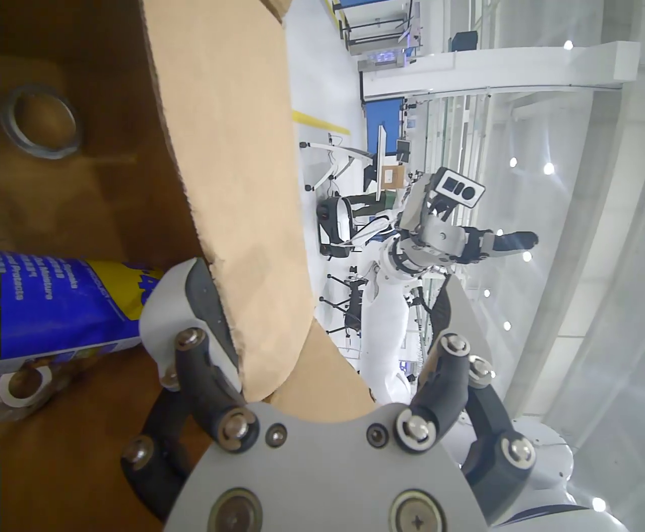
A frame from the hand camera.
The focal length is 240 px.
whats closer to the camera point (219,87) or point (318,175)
Point (219,87).
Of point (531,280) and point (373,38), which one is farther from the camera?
Point (531,280).
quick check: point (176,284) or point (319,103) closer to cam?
Point (176,284).
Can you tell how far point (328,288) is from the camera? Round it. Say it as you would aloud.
Three hundred twenty-eight centimetres.
